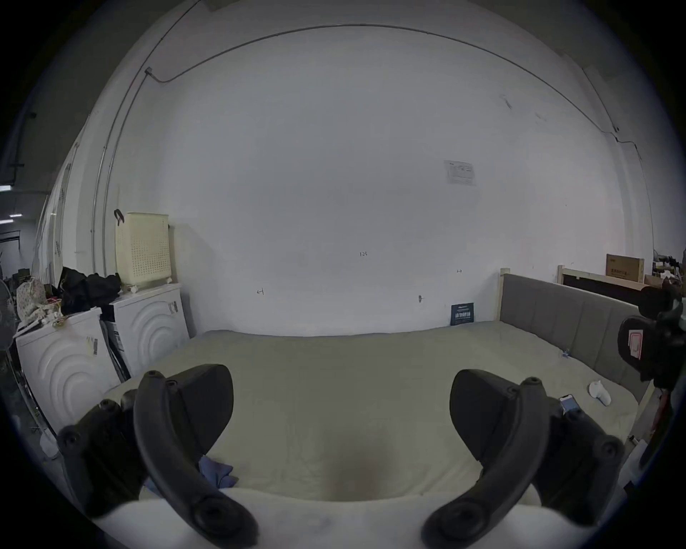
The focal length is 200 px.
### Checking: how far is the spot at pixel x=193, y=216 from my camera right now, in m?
1.144

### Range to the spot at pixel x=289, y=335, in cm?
121.0

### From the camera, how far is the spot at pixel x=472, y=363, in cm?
68.9

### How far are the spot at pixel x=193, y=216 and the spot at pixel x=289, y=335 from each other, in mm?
1077

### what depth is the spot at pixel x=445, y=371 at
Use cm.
68.5

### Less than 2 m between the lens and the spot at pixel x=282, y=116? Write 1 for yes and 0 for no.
1

